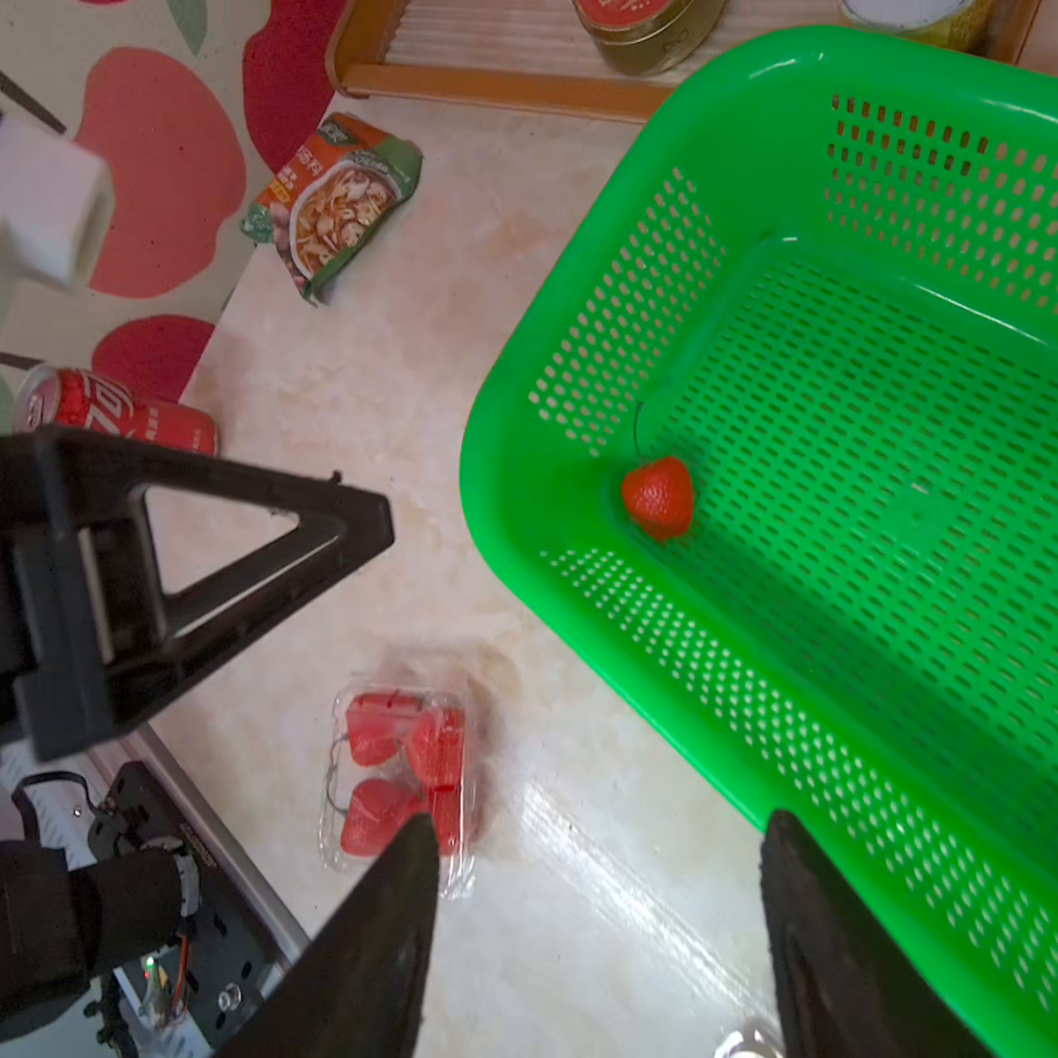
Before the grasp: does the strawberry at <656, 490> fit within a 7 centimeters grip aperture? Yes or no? Yes
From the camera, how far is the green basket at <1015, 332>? It's 29.2 centimeters away.
